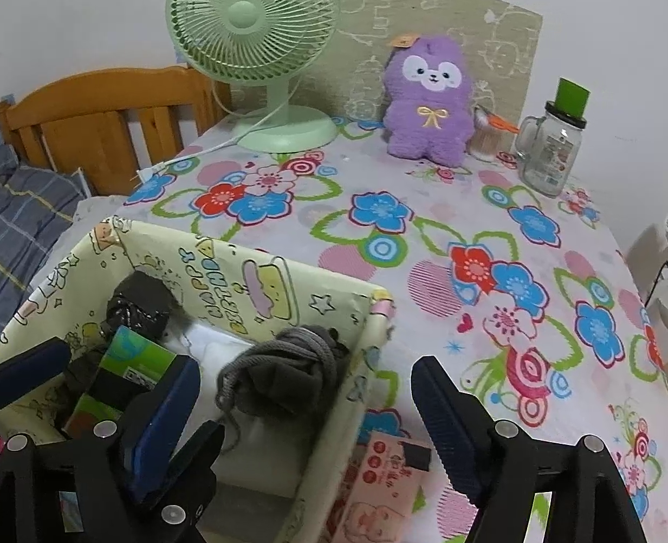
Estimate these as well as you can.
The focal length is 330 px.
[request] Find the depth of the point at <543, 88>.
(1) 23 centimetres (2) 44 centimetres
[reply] 2
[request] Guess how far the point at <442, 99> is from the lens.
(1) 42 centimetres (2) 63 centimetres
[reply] 1
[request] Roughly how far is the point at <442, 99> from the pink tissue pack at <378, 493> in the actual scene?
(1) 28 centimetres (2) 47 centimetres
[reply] 2
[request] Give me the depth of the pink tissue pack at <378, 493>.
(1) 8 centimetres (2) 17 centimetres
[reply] 2
